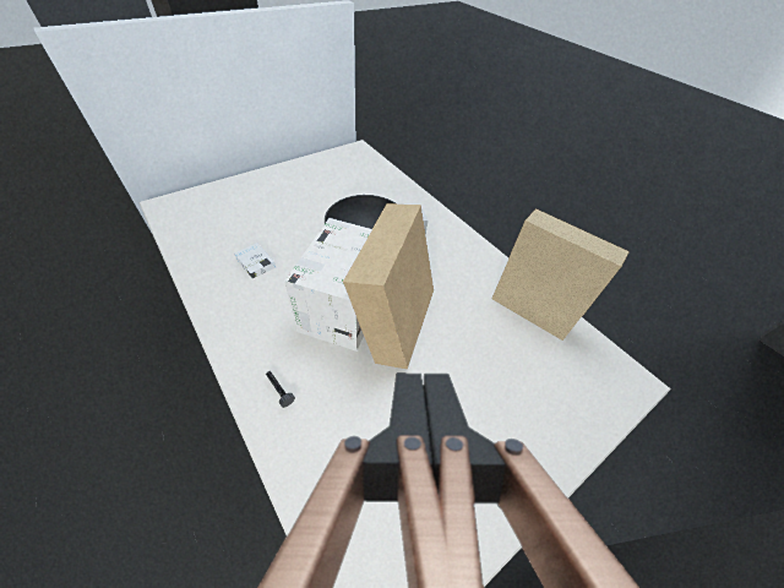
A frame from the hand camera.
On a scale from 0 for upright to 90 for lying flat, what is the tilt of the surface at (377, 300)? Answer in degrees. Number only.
0
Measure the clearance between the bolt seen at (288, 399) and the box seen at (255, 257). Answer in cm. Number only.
17.9
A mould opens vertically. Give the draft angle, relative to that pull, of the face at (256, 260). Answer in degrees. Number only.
90
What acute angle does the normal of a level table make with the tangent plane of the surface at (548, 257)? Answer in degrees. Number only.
0
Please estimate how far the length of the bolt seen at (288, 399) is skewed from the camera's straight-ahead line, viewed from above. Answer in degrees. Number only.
45
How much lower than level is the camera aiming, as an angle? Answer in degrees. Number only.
50
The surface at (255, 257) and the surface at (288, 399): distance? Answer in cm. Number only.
26.0
